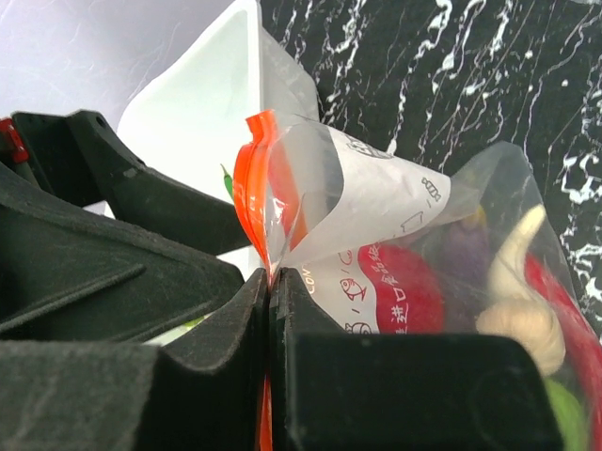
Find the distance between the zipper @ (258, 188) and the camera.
about 0.138 metres
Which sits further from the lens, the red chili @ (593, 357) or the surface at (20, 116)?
the red chili @ (593, 357)
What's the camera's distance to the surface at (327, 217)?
about 0.145 metres
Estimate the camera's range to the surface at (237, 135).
about 0.659 metres
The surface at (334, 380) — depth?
about 0.037 metres
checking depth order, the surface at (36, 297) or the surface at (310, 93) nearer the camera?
the surface at (36, 297)
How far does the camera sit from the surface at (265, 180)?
about 0.138 metres
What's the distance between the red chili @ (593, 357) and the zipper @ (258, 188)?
about 0.270 metres
